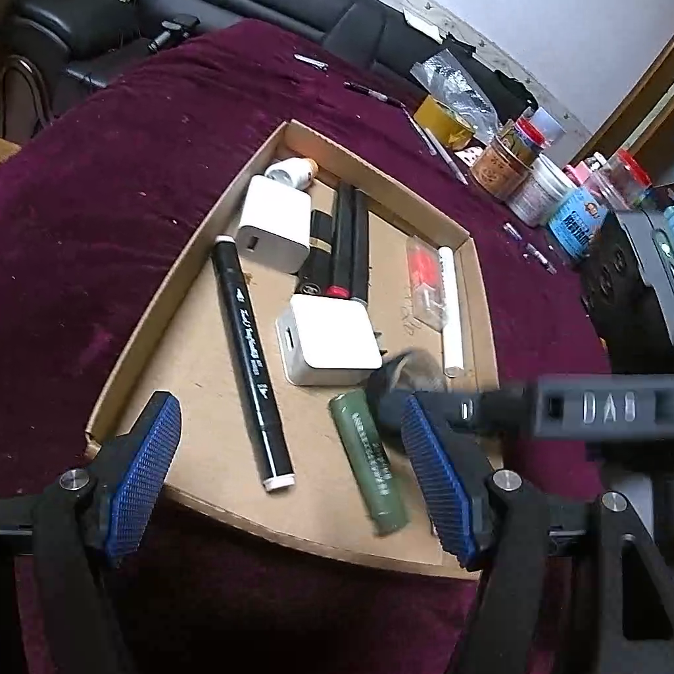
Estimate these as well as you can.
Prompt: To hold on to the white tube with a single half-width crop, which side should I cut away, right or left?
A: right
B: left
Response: B

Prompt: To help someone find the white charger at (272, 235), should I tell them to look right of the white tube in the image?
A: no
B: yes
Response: A

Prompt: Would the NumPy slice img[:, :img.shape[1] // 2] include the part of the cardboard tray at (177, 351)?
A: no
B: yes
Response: B

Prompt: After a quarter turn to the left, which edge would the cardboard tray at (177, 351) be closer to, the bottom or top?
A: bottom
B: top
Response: A

